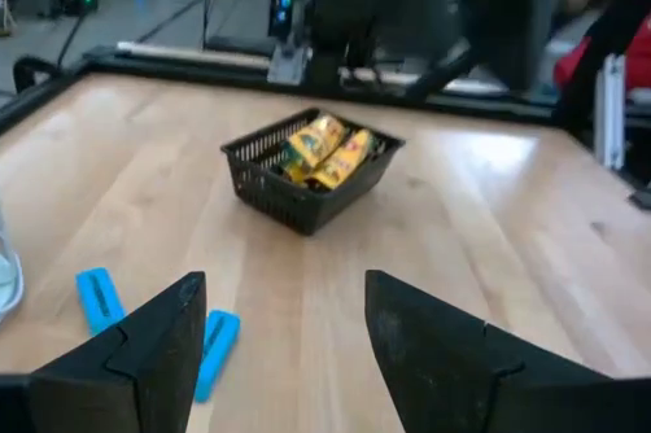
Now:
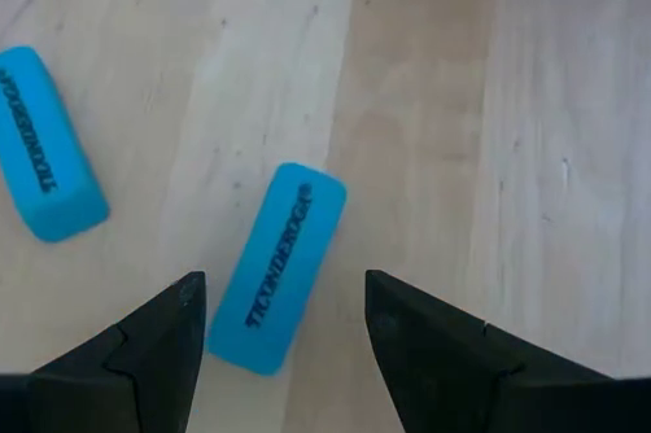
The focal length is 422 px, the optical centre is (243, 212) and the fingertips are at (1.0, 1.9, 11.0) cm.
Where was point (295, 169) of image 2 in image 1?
[216, 308]
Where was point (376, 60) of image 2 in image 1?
[255, 278]
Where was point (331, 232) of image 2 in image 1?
[233, 335]
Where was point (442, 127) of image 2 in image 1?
[284, 303]
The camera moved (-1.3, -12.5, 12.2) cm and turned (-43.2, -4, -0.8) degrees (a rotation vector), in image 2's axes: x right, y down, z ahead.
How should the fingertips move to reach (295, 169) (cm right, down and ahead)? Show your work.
Match in image 1: (216, 308)
Lens distortion: small
Corrected for the turn = (216, 308) rotated by (43.2, 4, 0.8) degrees = (246, -36)
Shift in y = -36 - 169 = -205 px
Pixels from centre = -36 - 212 = -248 px
Depth = (focal length * move down - pixels from centre * move ahead) / shift = (422 * (-12.5) - (-248) * 12.2) / (-205) = (-5275 - (-3025.6)) / (-205) = -2249.4 / (-205) = 11.0 cm
Right of the camera = (x - centre x) * depth / focal length = (295 - 243) * 11.0 / 422 = 1.4 cm
Down from the camera = (y - centre y) * depth / focal length = (169 - 212) * 11.0 / 422 = -1.1 cm
From the fingertips = (right, down, depth) - fingertips = (1.4, -1.1, 11.0) - (1.0, 1.9, 11.0) = (0.4, -3.0, 0.0) cm
Would closing now pinch that exact spot? no
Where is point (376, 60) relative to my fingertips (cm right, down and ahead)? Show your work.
Match in image 1: (255, 278)
Lens distortion: small
Corrected for the turn = (255, 278) rotated by (43.2, 4, 0.8) degrees = (293, -76)
Shift in y = -76 - 60 = -136 px
Pixels from centre = -76 - 212 = -288 px
Depth = (focal length * move down - pixels from centre * move ahead) / shift = (422 * (-12.5) - (-288) * 12.2) / (-136) = (-5275 - (-3513.6)) / (-136) = -1761.4 / (-136) = 13.0 cm
Right of the camera = (x - centre x) * depth / focal length = (376 - 243) * 13.0 / 422 = 4.1 cm
Down from the camera = (y - centre y) * depth / focal length = (60 - 212) * 13.0 / 422 = -4.7 cm
From the fingertips = (right, down, depth) - fingertips = (4.1, -4.7, 13.0) - (1.0, 1.9, 11.0) = (3.1, -6.6, 2.0) cm
Would closing now pinch that exact spot? no
